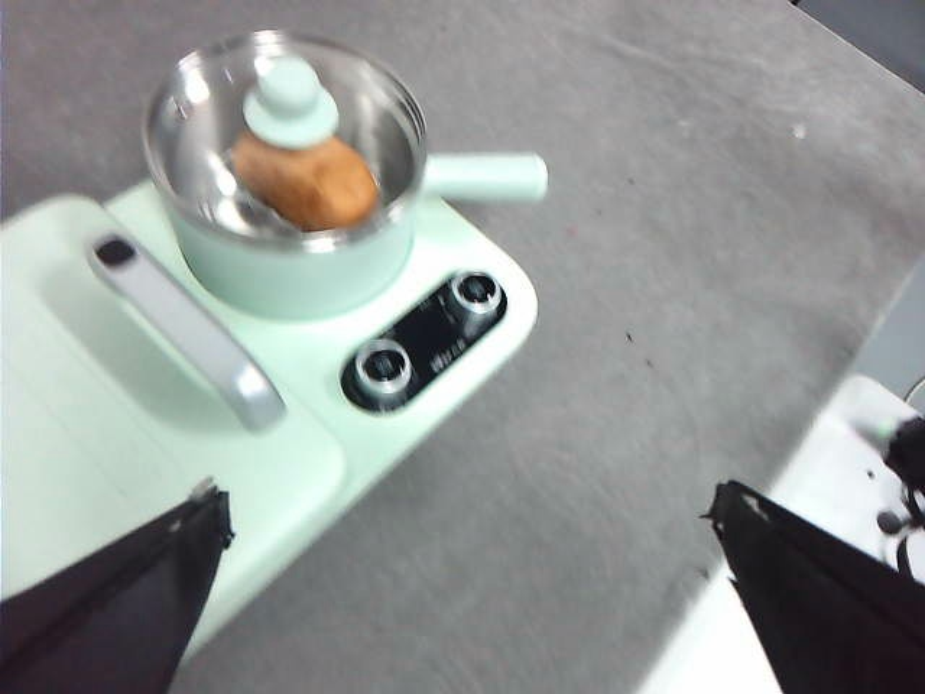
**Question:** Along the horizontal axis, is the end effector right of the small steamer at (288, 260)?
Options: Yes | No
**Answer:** Yes

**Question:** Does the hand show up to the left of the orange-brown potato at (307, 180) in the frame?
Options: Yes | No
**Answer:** No

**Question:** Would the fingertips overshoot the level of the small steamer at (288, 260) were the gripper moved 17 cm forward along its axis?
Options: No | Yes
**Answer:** No

